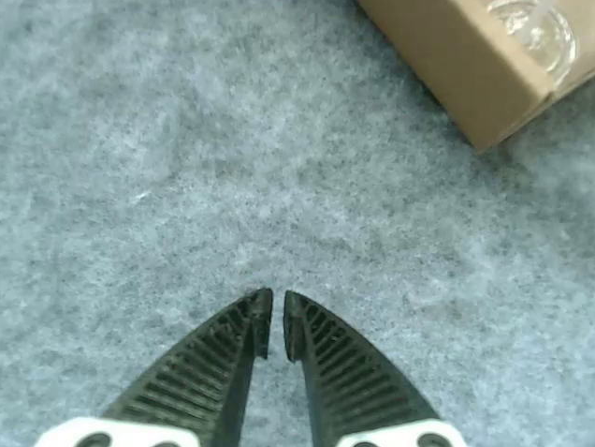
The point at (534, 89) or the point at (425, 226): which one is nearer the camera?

point at (534, 89)

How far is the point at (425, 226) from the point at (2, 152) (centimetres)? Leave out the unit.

14.8

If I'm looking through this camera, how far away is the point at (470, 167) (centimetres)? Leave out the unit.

14.0

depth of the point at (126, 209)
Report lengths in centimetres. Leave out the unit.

14.5

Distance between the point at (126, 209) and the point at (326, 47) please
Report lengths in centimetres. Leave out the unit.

8.8

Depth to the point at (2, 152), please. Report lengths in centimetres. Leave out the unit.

15.0

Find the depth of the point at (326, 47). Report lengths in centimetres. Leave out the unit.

14.8

